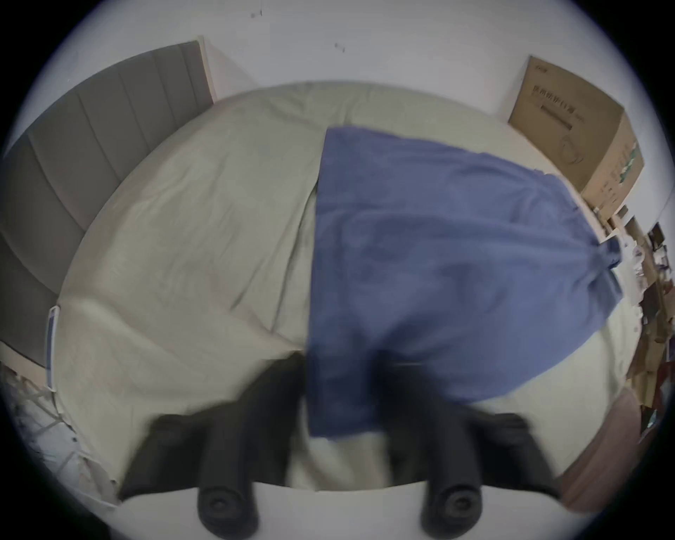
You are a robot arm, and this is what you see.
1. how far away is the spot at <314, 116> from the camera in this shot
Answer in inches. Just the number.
12.2
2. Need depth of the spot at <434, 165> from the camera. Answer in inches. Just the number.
8.8
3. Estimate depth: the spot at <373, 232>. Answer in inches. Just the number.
6.3
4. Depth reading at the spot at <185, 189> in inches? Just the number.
7.9
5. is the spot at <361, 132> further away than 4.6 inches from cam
Yep.
